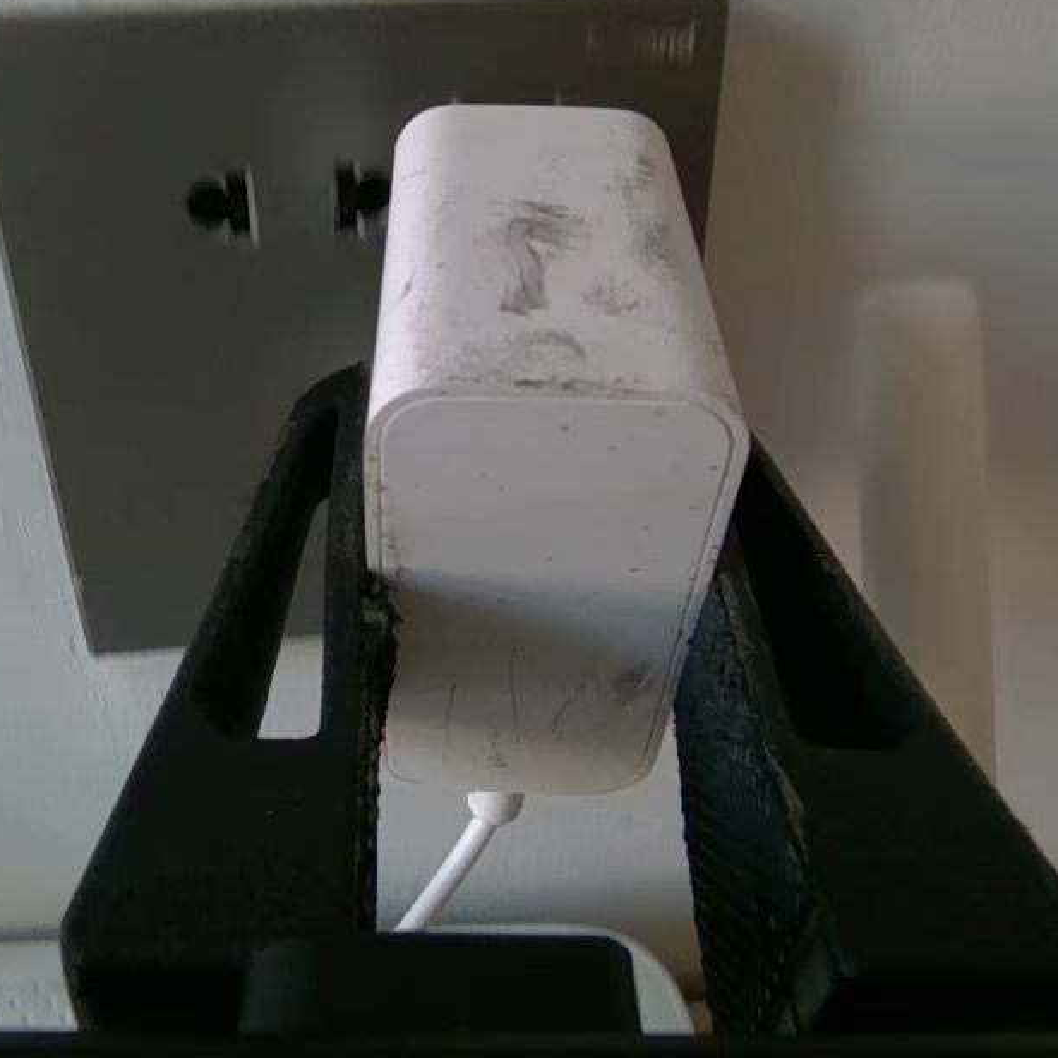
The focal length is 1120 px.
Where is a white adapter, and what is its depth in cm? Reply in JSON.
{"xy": [556, 443], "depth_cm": 8.8}
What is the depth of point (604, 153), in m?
0.11
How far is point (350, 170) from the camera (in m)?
0.13
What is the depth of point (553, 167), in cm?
10.7
